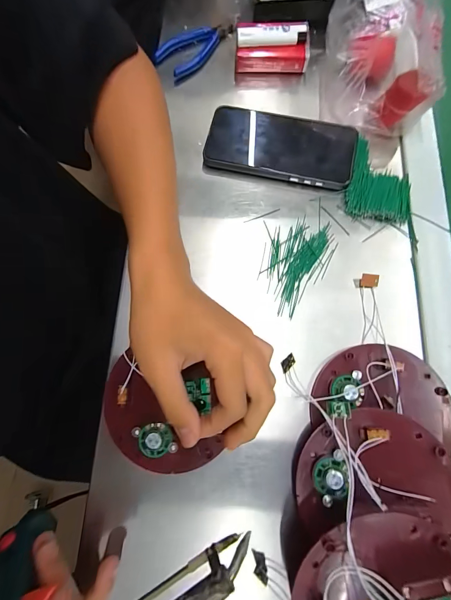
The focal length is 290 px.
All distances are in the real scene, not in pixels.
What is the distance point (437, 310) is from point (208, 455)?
255 mm

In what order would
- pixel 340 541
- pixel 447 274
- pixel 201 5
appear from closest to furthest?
pixel 340 541
pixel 447 274
pixel 201 5

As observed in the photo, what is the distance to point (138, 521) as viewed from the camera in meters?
0.49

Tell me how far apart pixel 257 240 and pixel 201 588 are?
0.27 metres

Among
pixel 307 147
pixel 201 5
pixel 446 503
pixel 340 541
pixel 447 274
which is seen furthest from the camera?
pixel 201 5

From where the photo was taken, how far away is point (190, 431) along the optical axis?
0.21 m

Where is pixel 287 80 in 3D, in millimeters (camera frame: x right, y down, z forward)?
(79, -283, 370)

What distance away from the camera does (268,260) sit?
11.87 inches

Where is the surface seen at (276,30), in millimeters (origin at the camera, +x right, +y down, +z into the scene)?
(60, -317, 338)

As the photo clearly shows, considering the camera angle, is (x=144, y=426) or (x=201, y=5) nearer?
(x=144, y=426)

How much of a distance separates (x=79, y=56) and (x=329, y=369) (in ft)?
1.13

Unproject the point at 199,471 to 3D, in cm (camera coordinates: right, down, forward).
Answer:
(-5.0, 33.2, 55.8)

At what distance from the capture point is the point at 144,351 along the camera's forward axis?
211 mm

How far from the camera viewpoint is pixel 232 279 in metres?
0.29

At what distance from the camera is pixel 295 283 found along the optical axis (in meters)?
0.29

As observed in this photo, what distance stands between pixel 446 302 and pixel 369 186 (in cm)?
14.2

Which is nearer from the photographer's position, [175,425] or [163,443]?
[175,425]

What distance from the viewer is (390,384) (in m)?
0.25

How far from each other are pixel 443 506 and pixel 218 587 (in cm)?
17.6

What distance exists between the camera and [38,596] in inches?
7.06

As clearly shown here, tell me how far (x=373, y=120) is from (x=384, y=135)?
0.84 inches

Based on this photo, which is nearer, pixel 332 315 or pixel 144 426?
pixel 144 426

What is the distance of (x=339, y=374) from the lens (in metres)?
0.26
